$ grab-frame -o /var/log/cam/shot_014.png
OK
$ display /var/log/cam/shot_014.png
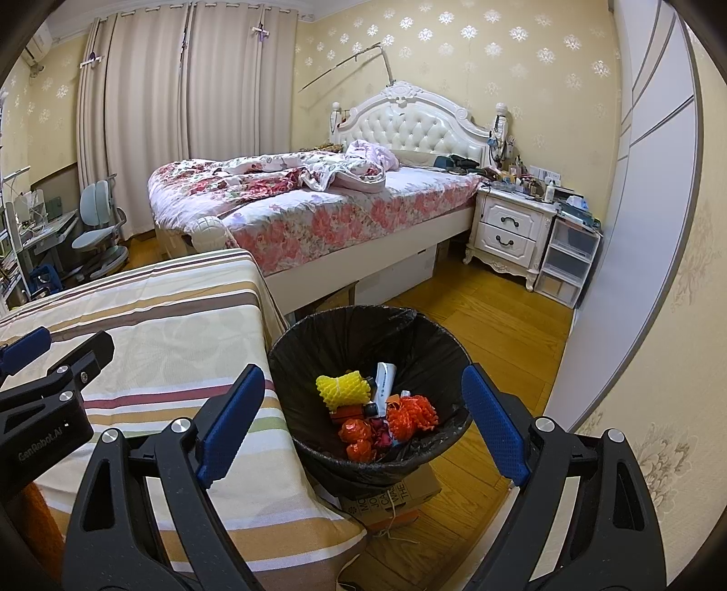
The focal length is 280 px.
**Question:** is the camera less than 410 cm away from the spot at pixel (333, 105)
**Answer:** yes

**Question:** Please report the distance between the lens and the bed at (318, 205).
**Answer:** about 83.9 cm

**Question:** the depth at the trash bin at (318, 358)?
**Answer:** about 42.0 cm

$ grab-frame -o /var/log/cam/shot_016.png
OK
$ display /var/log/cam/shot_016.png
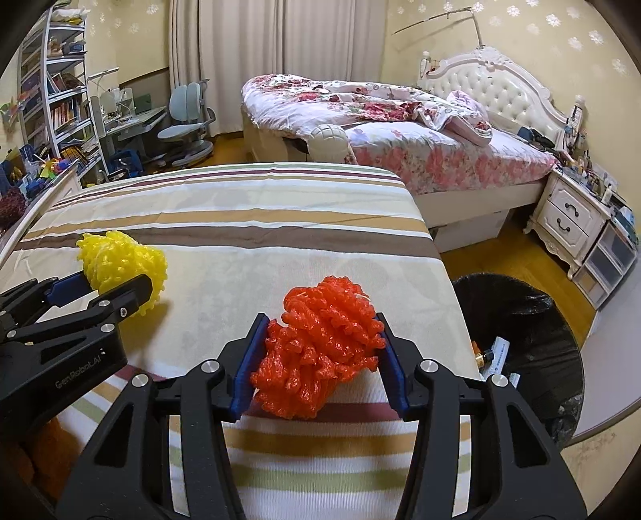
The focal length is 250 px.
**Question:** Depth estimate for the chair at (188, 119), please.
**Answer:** about 184.6 cm

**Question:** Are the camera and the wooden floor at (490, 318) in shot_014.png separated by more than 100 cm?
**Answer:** yes

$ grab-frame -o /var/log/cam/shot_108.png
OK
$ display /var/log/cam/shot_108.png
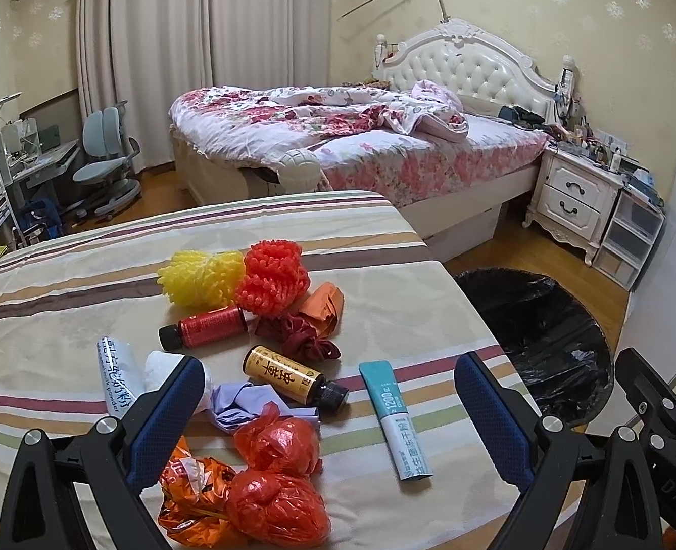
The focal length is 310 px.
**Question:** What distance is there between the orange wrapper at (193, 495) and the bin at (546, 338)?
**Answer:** about 48.7 cm

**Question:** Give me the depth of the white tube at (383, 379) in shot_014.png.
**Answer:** about 42.7 cm

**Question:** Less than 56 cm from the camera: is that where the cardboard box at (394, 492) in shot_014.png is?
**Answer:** yes

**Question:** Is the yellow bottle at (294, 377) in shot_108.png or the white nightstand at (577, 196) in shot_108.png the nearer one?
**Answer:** the yellow bottle

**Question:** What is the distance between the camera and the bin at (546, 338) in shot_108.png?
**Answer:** about 39.5 cm

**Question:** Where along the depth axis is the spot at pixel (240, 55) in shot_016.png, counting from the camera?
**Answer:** about 179.2 cm

